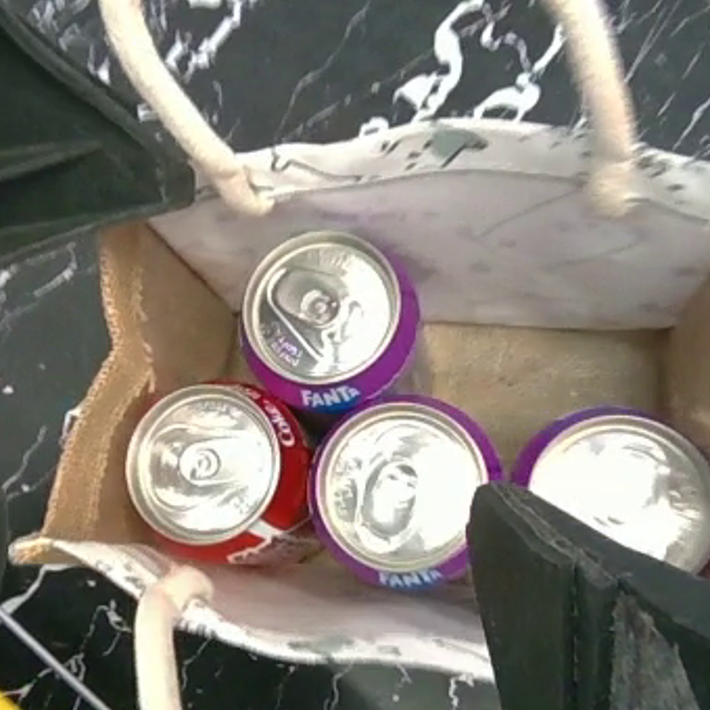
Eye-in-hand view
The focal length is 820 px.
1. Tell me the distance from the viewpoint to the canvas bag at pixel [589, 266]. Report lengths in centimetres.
29.4
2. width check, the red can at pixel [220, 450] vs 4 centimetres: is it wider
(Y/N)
Y
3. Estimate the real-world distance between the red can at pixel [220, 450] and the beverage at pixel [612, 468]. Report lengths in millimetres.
124
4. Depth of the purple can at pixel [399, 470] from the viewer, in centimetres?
26.2
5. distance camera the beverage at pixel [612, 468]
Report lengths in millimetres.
246
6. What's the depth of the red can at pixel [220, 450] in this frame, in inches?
10.8
